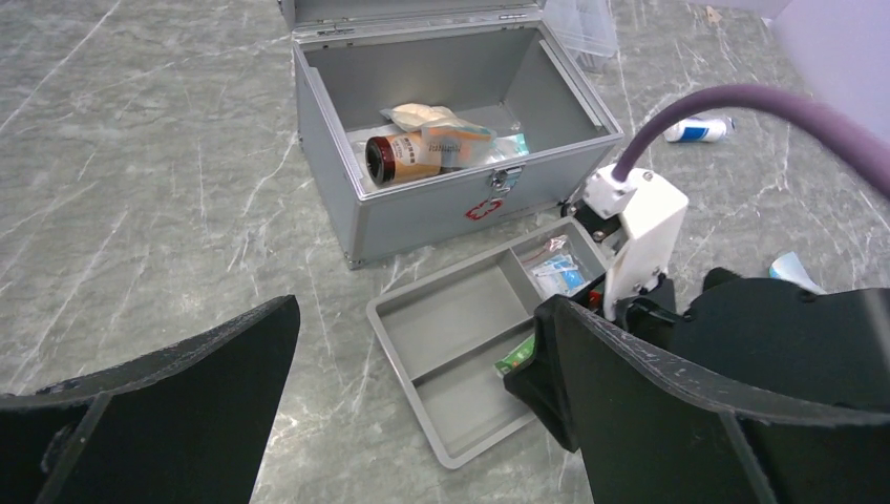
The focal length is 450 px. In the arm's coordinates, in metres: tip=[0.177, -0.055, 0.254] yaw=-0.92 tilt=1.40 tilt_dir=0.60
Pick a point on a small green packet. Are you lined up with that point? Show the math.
Small green packet: pixel (502, 368)
Going straight down, the gripper lands at: (356, 421)
Error right in the picture ≈ 0.103 m
Error up in the picture ≈ 0.036 m
Picture right, in the arm's axes = (cos(yaw), sin(yaw)) = (cos(-0.92), sin(-0.92)) = (0.606, -0.796)
Picture up, in the arm's axes = (-sin(yaw), cos(yaw)) = (0.796, 0.606)
Move = error right × picture right + error up × picture up = 0.103 × (0.606, -0.796) + 0.036 × (0.796, 0.606) = (0.091, -0.060) m
Goal = tip + move = (0.177, -0.055) + (0.091, -0.060) = (0.268, -0.115) m
Length of the move = √(0.091² + (-0.060)²) = 0.109 m
Lined up (within 0.02 m)? 0.109 ≥ 0.02, so no
